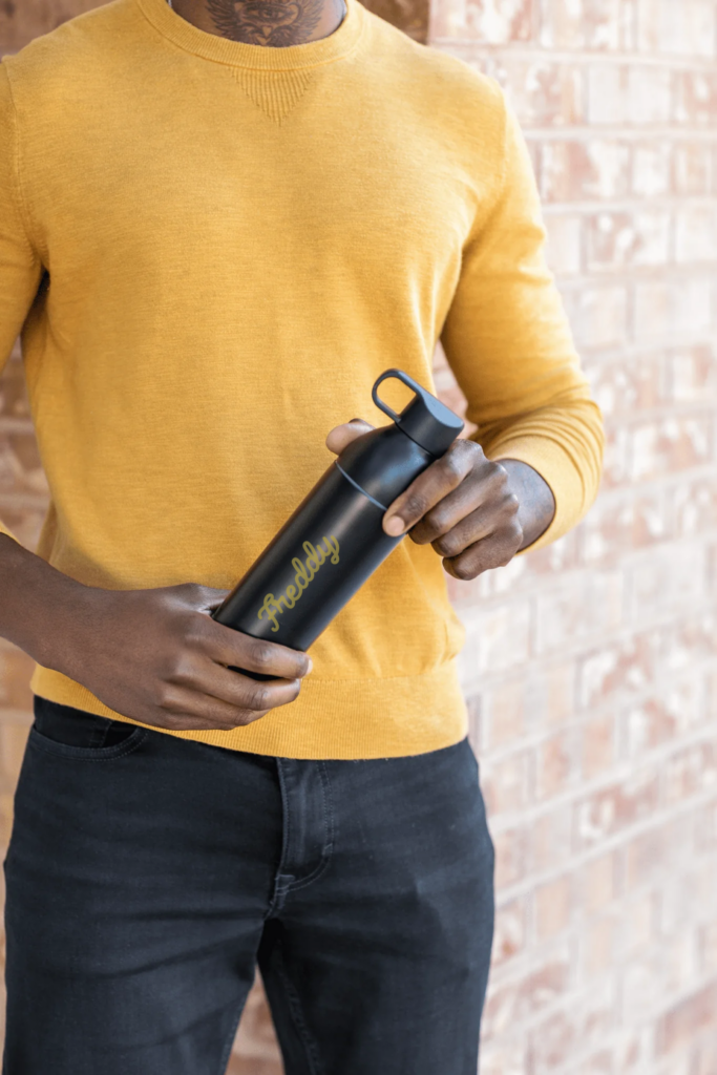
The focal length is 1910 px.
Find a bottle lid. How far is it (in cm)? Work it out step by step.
Position in the image: (421, 416)
Endpoints: (379, 376), (451, 443)
Size in pixels = √((451 − 379)² + (443 − 376)²) = 98 px
Actual size ≈ 7.1 cm
Depth = focal length × actual size ÷ size in pixels = 1910 × 7.1 ÷ 98 = 138.4 cm
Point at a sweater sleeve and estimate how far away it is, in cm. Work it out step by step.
Position in the image: (523, 348)
Endpoints: (503, 102), (557, 534)
Size in pixels = √((557 − 503)² + (534 − 102)²) = 435 px
Actual size ≈ 37.6 cm
Depth = focal length × actual size ÷ size in pixels = 1910 × 37.6 ÷ 435 = 165.1 cm
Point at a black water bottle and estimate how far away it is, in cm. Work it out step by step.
Position in the image: (340, 527)
Endpoints: (248, 673), (435, 396)
Size in pixels = √((435 − 248)² + (673 − 396)²) = 334 px
Actual size ≈ 24.1 cm
Depth = focal length × actual size ÷ size in pixels = 1910 × 24.1 ÷ 334 = 137.8 cm
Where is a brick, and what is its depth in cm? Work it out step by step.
Position in the image: (585, 170)
Endpoints: (541, 173), (668, 163)
Size in pixels = √((668 − 541)² + (173 − 163)²) = 127 px
Actual size ≈ 13.6 cm
Depth = focal length × actual size ÷ size in pixels = 1910 × 13.6 ÷ 127 = 204.5 cm
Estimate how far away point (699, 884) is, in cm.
249.0
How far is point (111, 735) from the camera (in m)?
1.518
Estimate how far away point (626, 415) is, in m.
2.185
